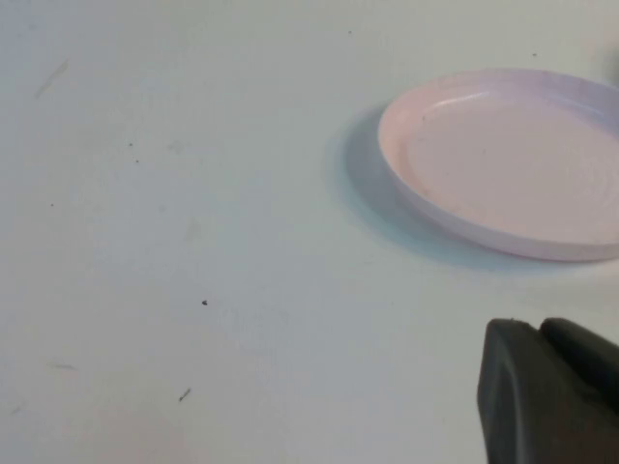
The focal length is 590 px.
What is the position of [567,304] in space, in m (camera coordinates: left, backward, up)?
(-0.126, -0.285, -0.029)

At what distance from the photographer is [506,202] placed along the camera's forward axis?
1.115 ft

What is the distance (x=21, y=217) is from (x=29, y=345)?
97mm

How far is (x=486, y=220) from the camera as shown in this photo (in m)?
0.327

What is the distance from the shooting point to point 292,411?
0.797 feet

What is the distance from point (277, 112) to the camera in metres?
0.421

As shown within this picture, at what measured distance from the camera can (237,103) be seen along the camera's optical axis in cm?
42.9

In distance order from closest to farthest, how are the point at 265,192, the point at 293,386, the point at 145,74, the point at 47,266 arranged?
the point at 293,386 → the point at 47,266 → the point at 265,192 → the point at 145,74

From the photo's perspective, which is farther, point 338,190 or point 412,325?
point 338,190

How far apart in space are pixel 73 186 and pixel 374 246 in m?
0.186

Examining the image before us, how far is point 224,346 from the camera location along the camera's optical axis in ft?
0.879

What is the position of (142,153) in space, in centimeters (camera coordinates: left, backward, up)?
(10.6, -38.3, 6.0)

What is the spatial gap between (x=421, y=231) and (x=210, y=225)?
0.386 ft

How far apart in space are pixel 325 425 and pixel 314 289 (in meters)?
0.075

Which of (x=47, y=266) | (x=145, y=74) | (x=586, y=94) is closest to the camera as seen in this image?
(x=47, y=266)

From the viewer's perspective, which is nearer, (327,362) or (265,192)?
(327,362)

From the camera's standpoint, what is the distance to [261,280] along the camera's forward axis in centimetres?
29.8

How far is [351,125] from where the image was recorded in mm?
407

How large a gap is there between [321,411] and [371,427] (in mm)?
21

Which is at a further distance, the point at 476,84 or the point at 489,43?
the point at 489,43

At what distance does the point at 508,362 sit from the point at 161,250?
24.7 cm

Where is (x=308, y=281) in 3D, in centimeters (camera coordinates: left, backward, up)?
(-0.1, -29.7, -1.9)

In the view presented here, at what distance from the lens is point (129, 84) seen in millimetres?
451
